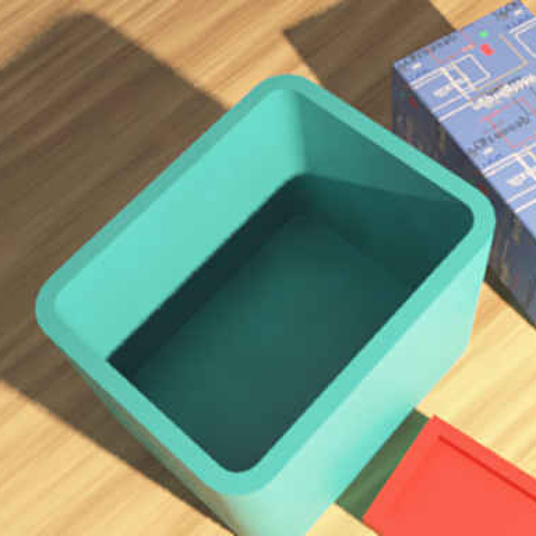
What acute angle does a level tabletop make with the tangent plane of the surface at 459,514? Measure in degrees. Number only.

0

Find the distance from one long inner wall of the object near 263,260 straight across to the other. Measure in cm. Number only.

10

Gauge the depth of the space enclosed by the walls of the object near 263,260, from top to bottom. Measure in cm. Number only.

10

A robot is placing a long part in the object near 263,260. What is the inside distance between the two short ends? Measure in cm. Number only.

13

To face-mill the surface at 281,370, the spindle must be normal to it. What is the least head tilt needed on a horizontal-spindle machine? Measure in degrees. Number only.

90

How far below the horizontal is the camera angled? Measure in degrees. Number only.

62

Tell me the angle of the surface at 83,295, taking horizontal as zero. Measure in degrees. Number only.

90

